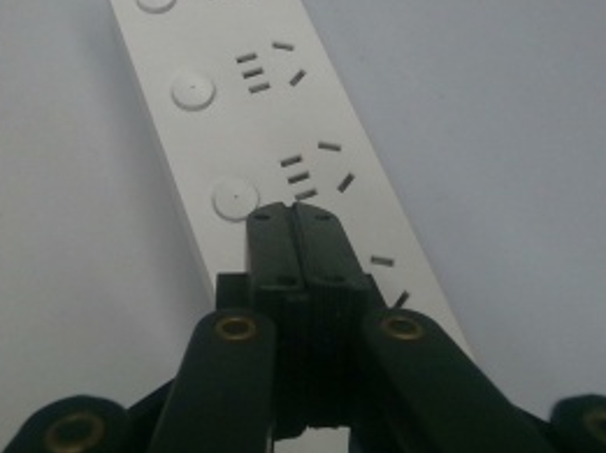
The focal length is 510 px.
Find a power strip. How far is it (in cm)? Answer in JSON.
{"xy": [261, 131], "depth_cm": 17.0}
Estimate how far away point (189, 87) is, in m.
0.17
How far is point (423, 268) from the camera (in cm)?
15.8
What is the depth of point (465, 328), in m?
0.18
